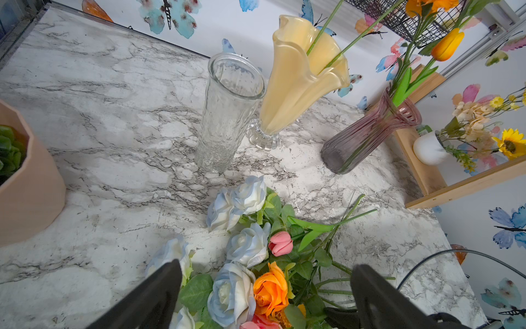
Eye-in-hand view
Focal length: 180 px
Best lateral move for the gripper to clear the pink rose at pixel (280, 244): left.
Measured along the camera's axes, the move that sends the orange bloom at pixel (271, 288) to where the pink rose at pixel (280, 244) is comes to 1.6 centimetres right, 3.6 centimetres up and 4.7 centimetres forward.
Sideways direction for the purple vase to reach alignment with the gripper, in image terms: left.
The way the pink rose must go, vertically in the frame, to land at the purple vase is up.
